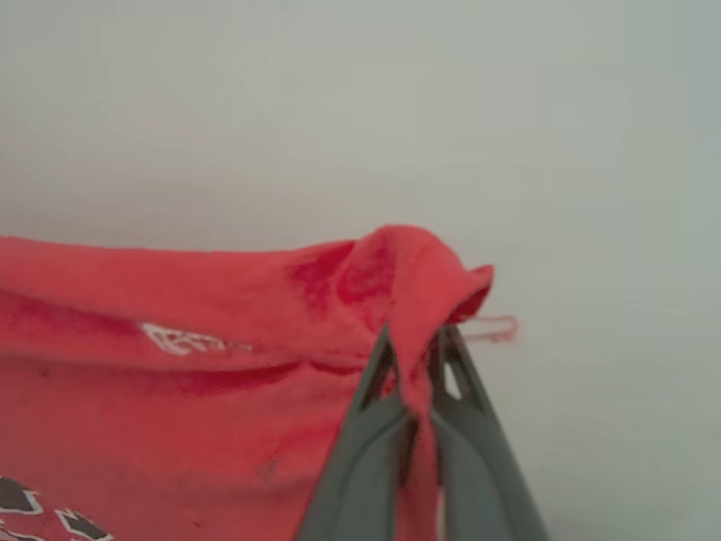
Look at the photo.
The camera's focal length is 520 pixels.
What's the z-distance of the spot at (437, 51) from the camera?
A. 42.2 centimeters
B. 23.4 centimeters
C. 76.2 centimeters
B. 23.4 centimeters
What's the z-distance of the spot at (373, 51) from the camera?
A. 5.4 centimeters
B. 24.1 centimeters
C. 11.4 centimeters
B. 24.1 centimeters
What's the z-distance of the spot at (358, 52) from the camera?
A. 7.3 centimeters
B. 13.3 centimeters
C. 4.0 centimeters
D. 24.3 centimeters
D. 24.3 centimeters
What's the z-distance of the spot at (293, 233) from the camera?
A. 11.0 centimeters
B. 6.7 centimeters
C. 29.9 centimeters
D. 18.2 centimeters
C. 29.9 centimeters
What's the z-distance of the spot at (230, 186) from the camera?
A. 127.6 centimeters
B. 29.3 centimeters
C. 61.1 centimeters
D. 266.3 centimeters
B. 29.3 centimeters
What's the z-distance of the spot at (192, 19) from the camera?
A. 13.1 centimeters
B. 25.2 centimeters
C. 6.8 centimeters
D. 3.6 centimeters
B. 25.2 centimeters
